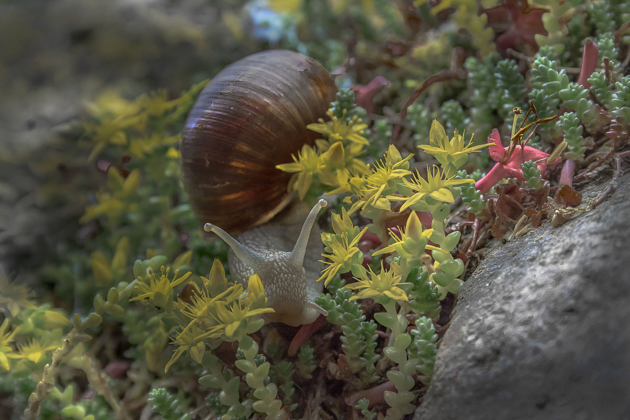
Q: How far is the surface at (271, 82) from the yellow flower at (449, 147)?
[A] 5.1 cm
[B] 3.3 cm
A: A
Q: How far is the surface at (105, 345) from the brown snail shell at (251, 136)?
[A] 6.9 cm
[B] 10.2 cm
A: A
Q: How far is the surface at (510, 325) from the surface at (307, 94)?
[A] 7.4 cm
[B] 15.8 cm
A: A
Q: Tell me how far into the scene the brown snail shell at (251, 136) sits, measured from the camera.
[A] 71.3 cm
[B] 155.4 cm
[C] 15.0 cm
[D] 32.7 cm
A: C
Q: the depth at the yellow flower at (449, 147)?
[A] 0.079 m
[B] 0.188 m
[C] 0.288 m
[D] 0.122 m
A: D
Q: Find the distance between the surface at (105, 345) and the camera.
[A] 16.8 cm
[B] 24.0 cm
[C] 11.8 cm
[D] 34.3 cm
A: A
